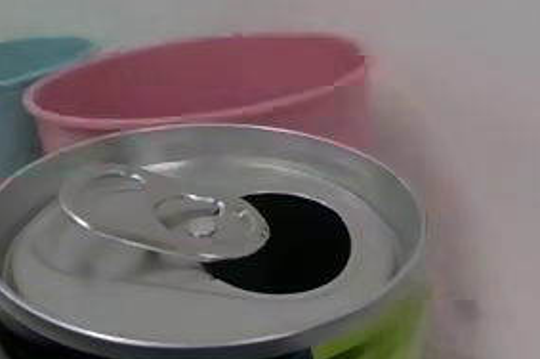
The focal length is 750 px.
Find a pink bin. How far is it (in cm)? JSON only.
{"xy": [172, 86], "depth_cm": 43.2}
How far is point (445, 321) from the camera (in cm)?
45.8
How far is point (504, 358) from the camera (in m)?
0.446
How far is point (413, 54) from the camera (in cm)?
40.7
